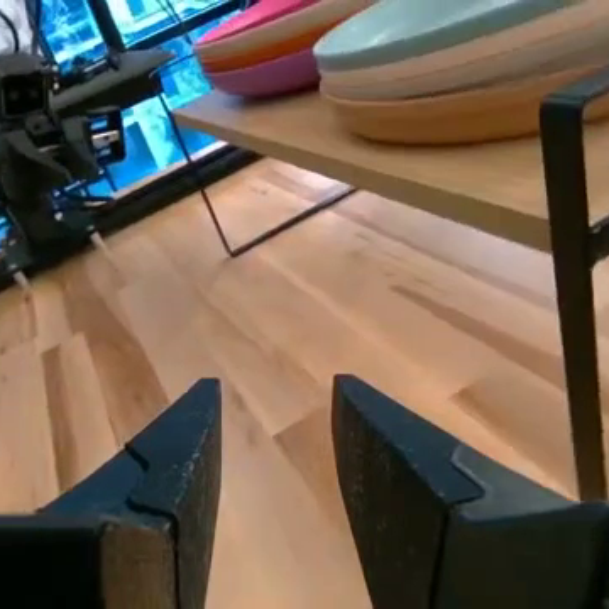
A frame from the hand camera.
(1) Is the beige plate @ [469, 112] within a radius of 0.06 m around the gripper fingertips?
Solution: no
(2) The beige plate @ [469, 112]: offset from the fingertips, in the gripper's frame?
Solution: right by 0.071 m, up by 0.052 m, forward by 0.100 m
